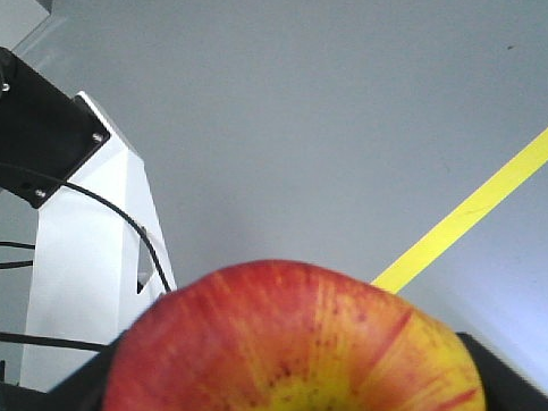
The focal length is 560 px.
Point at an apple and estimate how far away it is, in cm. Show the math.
Location: (295, 386)
Opposite edges: (106, 391), (482, 391)
Span in pixels = 482 - 106 = 376 px
Real span ≈ 5.9 cm
Depth = focal length · real span / span in pixels = 560 · 5.9 / 376 = 8.8 cm
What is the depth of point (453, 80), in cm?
132.2
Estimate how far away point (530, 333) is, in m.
1.034
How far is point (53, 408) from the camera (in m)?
0.085
